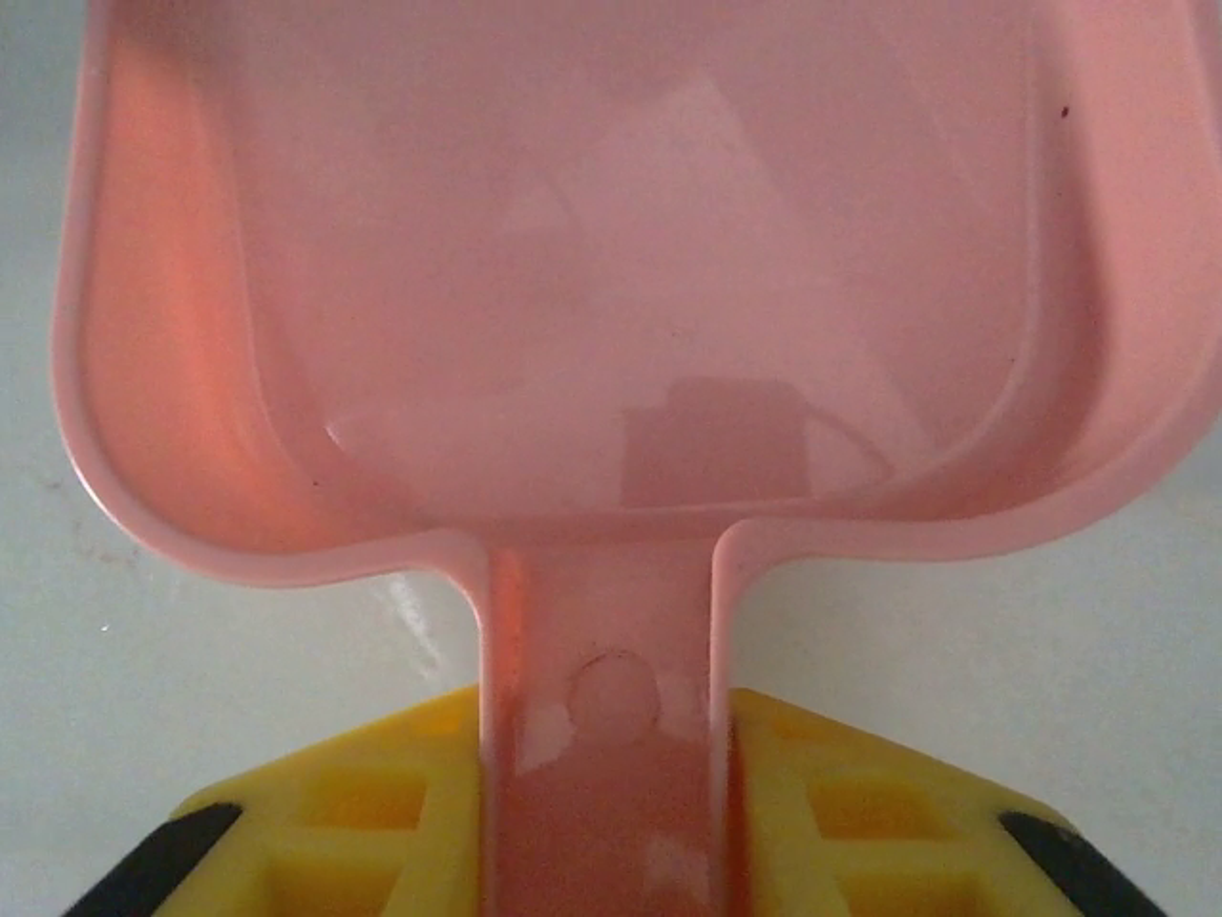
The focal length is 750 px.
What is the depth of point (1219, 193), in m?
0.085
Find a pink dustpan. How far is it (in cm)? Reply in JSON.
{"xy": [631, 249], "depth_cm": 11.7}
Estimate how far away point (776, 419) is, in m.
0.114
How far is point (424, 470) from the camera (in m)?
0.119
